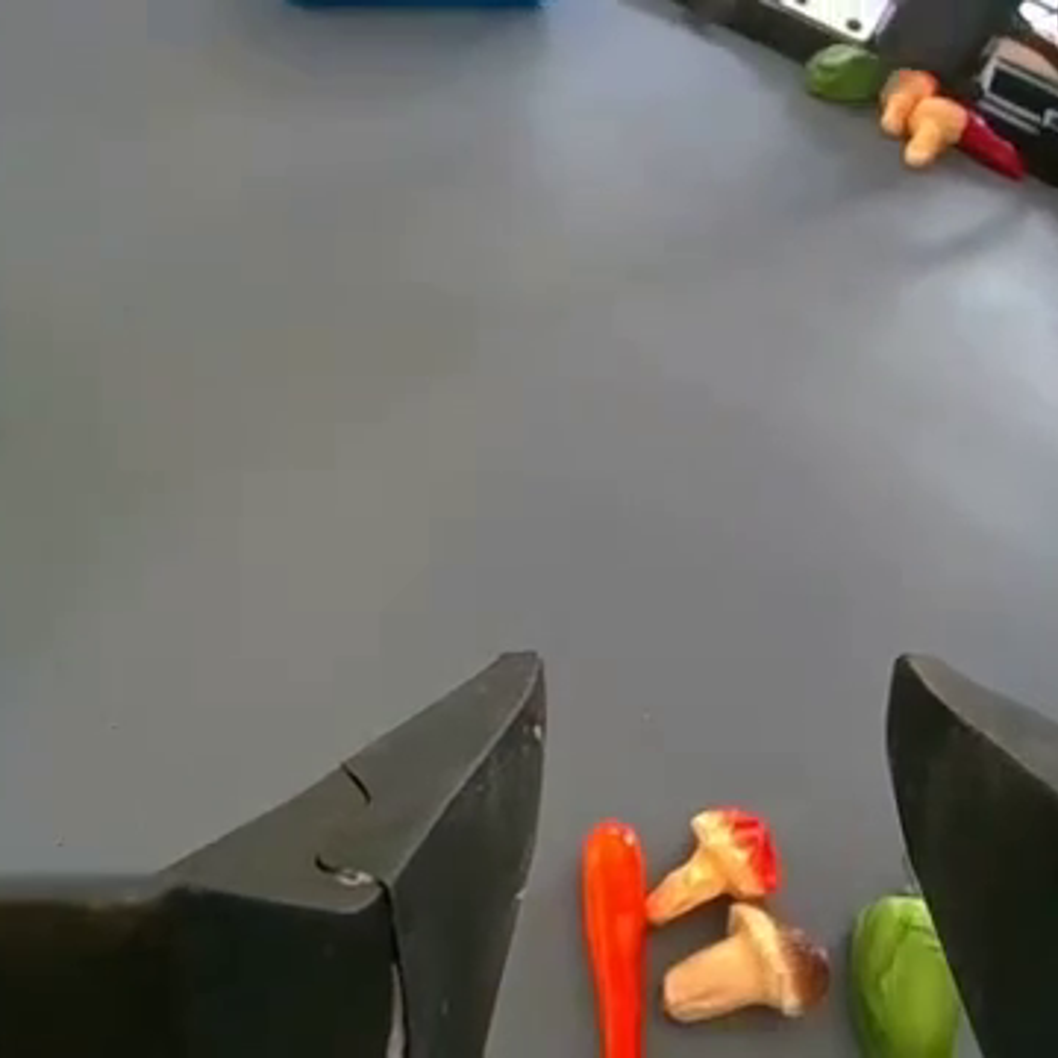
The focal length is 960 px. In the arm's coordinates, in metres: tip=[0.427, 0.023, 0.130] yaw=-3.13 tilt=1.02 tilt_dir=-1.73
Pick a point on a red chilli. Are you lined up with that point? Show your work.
Red chilli: pixel (615, 938)
Spot straight below the gripper: (514, 974)
Error right in the image ~ 0.020 m
Error up in the image ~ 0.006 m
Image right, in the arm's axes = (cos(yaw), sin(yaw)) = (cos(-3.13), sin(-3.13)) = (-1.000, -0.012)
Image up, in the arm's axes = (-sin(yaw), cos(yaw)) = (0.012, -1.000)
Move = error right * image right + error up * image up = 0.020 * (-1.000, -0.012) + 0.006 * (0.012, -1.000) = (-0.020, -0.006) m
Goal = tip + move = (0.427, 0.023) + (-0.020, -0.006) = (0.407, 0.017) m
Length of the move = sqrt((-0.020)**2 + (-0.006)**2) = 0.021 m
Lined up (within 0.02 m)? 0.021 >= 0.02, so no
